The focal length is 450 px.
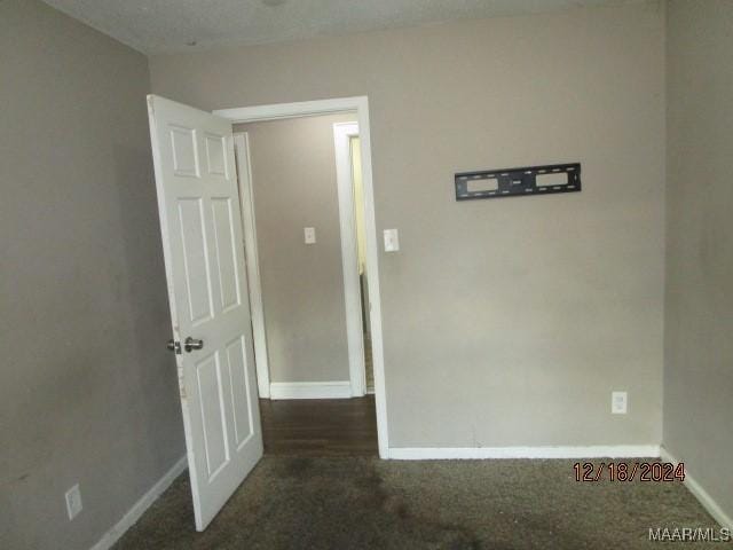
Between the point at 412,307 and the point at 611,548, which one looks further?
the point at 412,307

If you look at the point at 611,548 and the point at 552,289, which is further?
the point at 552,289

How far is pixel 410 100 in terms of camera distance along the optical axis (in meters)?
2.39

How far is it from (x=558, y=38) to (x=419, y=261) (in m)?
1.32

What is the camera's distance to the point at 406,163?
2.43 metres

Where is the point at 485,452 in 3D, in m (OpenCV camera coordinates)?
(0.67, 1.00, 2.56)

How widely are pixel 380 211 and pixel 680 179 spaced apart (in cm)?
145

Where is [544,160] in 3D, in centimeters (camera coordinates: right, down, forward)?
(92, -59, 234)

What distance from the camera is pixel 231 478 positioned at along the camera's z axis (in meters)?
2.36

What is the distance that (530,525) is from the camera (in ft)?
6.61

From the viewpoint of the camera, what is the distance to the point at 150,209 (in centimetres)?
245

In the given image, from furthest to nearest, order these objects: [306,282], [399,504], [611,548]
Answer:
1. [306,282]
2. [399,504]
3. [611,548]

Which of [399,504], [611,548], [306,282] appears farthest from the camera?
[306,282]

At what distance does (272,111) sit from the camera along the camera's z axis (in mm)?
2463

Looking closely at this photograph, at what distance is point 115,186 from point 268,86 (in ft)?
3.11

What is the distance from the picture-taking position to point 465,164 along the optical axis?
2.39 meters

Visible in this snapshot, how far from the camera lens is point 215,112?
2.51 meters

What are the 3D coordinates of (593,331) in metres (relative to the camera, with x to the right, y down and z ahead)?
(1.22, 0.30, 2.42)

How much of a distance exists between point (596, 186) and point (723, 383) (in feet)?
3.47

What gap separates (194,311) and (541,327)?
1784 millimetres

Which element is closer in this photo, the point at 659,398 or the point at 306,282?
the point at 659,398

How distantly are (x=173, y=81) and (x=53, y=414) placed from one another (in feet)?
5.91

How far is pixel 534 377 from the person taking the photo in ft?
8.15
